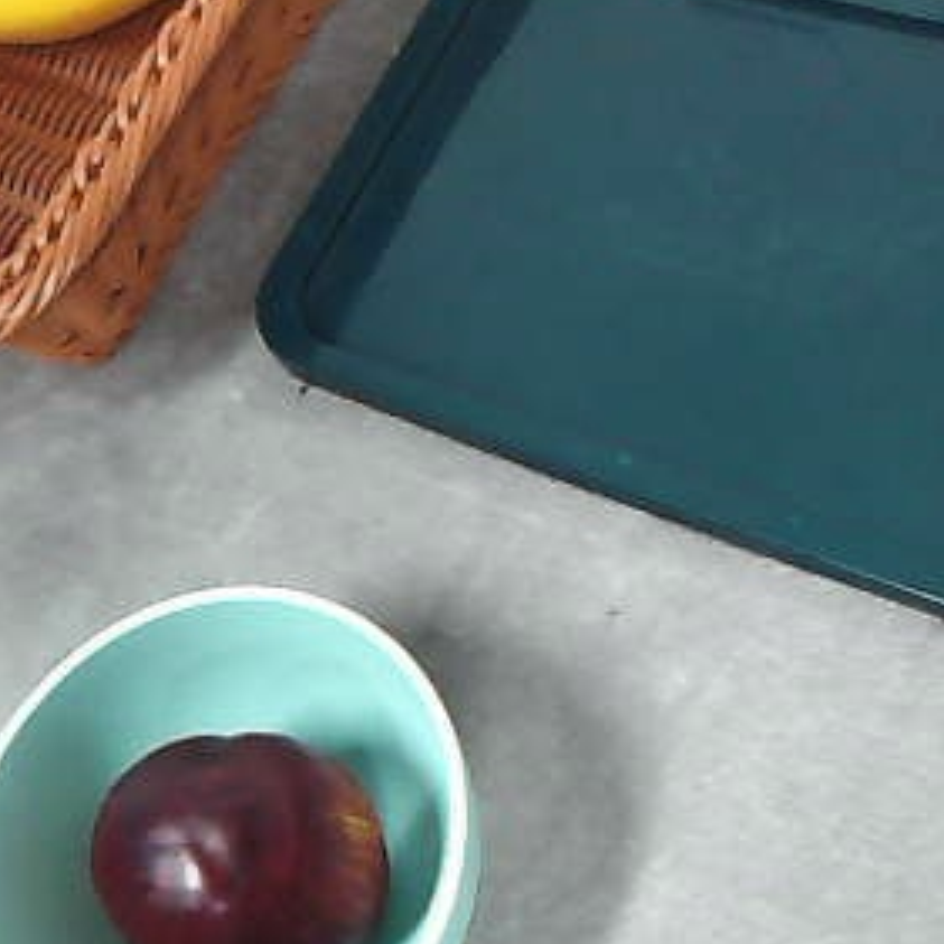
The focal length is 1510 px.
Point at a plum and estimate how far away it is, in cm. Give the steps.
Position in the image: (240, 861)
Edge pixels: (92, 865), (388, 865)
Size in the image = 388 - 92 = 296 px
Actual size: about 6.4 cm
Depth = focal length * actual size / size in the image = 1510 * 6.4 / 296 = 32.6 cm
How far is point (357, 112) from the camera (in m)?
0.46
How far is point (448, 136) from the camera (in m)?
0.44
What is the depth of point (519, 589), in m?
0.39
